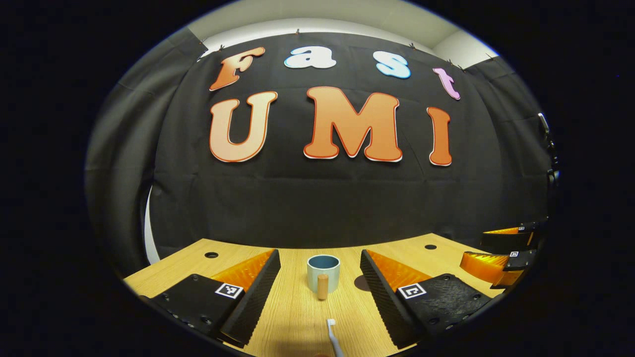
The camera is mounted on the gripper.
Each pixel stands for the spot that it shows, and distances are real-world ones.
Prompt: How far are the spot at pixel (186,225) and the spot at pixel (214,221) from each other?
Response: Approx. 19.6cm.

Prompt: Of the spot at pixel (214,221) and the spot at pixel (420,256), which is a longer way from the camera?
Response: The spot at pixel (214,221).

Prompt: Now find how far the spot at pixel (274,162) is from the spot at pixel (391,239).
Response: Approx. 59.1cm.

Prompt: Is the gap between the camera and the spot at pixel (391,239) smaller than 30cm? True or false?
Response: False.

Prompt: Estimate the distance that separates the spot at pixel (415,80) and the spot at pixel (420,256).
Response: Approx. 91.6cm.

Prompt: Guess how far the spot at pixel (186,225) is from the lens.
Response: Approx. 54.2cm.

